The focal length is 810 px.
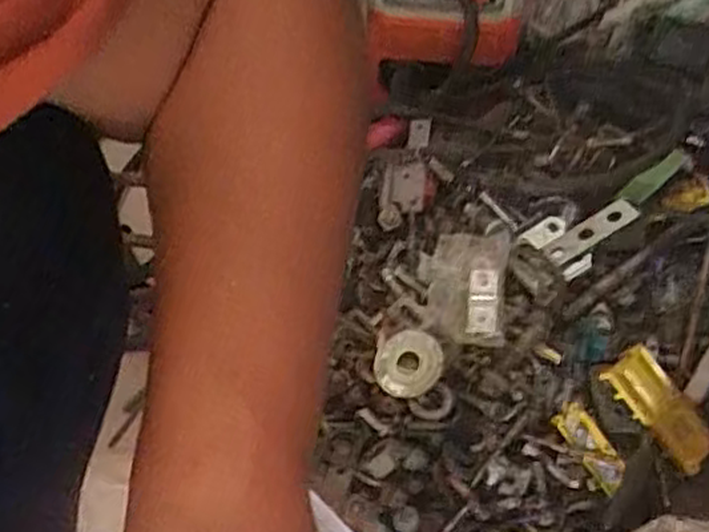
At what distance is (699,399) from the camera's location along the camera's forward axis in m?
0.534

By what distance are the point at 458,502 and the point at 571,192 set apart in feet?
0.830

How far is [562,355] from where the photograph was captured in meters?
0.526

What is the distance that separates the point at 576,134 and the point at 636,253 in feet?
0.316

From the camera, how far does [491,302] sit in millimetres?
550

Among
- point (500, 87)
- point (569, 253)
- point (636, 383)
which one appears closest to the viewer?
point (636, 383)

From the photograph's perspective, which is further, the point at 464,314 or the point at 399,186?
the point at 399,186

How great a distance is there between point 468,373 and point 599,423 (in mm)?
89

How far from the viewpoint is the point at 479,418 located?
532 millimetres

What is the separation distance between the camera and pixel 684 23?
70.9cm

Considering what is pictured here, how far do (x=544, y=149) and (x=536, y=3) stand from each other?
0.317 metres

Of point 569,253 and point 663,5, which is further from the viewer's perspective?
point 663,5

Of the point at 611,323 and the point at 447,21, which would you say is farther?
the point at 447,21

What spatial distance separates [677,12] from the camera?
695 millimetres

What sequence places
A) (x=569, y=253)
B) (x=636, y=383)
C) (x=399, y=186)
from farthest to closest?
1. (x=399, y=186)
2. (x=569, y=253)
3. (x=636, y=383)

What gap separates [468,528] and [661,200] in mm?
278

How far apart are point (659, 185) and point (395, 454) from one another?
28.0cm

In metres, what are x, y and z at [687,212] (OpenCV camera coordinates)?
(0.241, -0.039, 0.581)

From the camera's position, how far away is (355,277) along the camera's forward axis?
599 mm

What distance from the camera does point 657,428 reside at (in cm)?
50.2

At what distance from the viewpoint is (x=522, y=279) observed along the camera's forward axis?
562 mm

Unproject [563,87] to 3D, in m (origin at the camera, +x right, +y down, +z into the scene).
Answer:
(0.170, -0.145, 0.652)

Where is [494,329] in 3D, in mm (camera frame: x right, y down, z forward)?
(95, 43, 543)
